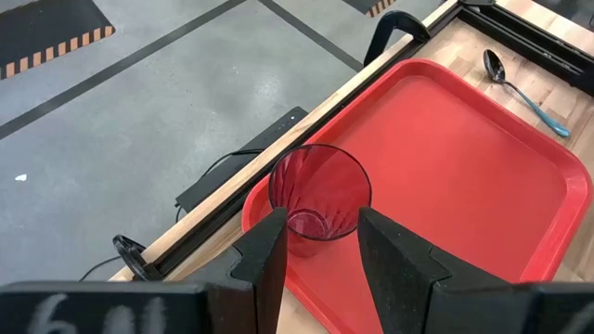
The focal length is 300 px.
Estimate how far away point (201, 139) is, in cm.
147.5
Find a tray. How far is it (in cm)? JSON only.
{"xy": [479, 184], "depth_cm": 46.1}
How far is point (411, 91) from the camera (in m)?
0.533
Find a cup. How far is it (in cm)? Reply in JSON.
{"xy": [302, 174], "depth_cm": 31.8}
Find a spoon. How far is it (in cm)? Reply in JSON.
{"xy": [494, 65], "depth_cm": 55.8}
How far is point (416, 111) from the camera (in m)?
0.514
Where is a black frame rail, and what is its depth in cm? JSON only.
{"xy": [541, 47], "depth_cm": 59.4}
